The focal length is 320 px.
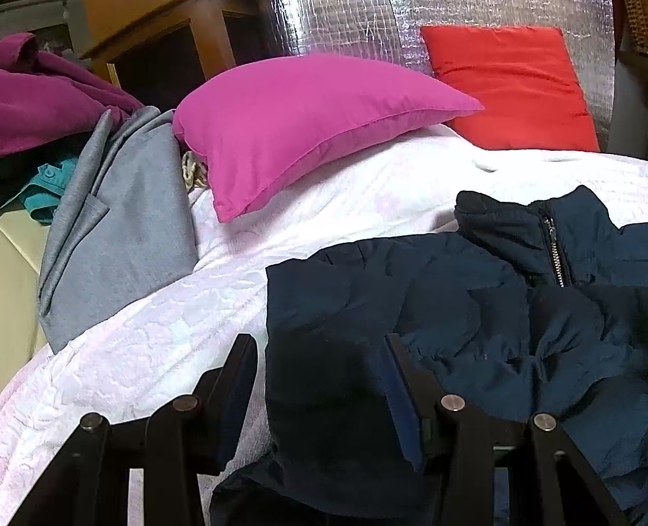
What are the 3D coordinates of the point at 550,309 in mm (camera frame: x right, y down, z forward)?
(145, 30, 168)

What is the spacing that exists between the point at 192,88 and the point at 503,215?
0.72 m

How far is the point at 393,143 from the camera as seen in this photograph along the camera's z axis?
0.43 metres

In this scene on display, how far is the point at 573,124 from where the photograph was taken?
0.51m

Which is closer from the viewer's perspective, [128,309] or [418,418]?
[418,418]

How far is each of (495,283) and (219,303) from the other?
0.27 meters

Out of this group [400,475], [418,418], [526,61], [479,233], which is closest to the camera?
[418,418]

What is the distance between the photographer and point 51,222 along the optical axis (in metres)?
0.35

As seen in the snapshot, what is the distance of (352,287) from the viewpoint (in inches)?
9.30

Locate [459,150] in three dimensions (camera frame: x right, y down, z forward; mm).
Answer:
(213, -174, 451)

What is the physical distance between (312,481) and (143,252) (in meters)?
0.36

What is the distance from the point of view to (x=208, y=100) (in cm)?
37.6

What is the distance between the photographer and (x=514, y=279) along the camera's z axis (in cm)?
23.9

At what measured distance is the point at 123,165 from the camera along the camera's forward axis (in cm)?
43.0

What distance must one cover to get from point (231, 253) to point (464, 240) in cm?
29.0

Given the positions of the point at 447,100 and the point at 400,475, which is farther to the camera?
the point at 447,100

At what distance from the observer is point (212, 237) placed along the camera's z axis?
0.45 metres

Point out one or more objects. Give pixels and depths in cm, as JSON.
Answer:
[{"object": "red cushion", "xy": [509, 89], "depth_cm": 54.6}, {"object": "white quilt", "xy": [147, 350], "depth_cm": 28.8}, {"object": "grey garment", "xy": [121, 225], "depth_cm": 38.6}, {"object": "pink pillow", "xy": [315, 124], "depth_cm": 33.2}]
